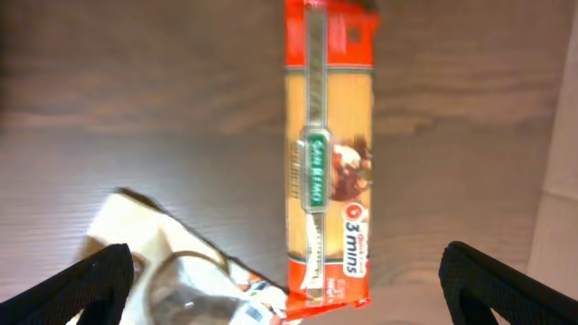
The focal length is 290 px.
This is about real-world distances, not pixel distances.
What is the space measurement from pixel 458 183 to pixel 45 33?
1.415 feet

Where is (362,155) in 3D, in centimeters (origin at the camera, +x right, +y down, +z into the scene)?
(7.0, -0.5, 27.0)

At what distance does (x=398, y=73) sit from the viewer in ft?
0.977

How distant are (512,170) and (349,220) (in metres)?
0.219

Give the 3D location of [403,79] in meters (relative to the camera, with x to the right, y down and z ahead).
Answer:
(0.120, -0.084, 0.300)

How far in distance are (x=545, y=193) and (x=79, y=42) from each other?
0.520 metres

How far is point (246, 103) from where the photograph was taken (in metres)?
0.281

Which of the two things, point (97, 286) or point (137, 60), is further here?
point (137, 60)

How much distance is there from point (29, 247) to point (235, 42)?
0.903 feet

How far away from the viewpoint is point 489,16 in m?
0.301

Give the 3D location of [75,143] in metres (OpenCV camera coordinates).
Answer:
(-0.193, -0.017, 0.265)

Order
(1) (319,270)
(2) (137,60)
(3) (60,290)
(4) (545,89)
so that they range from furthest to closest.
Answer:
(4) (545,89) > (1) (319,270) > (2) (137,60) > (3) (60,290)

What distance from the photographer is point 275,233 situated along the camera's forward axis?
0.311 m

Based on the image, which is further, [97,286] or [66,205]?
[66,205]

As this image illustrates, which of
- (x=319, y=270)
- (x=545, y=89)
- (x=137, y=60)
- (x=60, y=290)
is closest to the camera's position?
(x=60, y=290)

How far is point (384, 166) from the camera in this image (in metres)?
0.315

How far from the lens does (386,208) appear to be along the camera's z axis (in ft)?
1.067

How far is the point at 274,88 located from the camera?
0.927 feet

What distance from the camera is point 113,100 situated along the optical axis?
0.864 ft

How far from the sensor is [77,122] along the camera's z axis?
262 mm

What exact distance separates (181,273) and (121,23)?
24.3 centimetres

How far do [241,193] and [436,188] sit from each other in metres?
0.218
